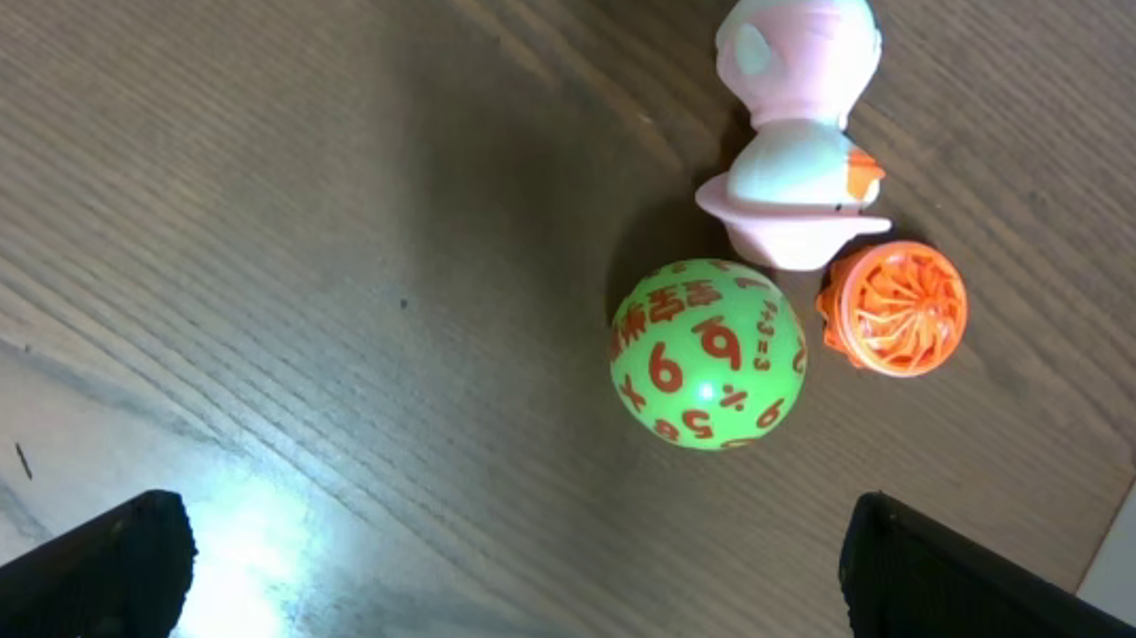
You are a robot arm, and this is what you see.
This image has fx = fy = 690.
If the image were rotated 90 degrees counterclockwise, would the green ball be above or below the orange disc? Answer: Below
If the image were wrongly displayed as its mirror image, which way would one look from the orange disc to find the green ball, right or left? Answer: Right
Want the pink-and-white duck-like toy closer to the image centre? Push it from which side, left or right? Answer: Right
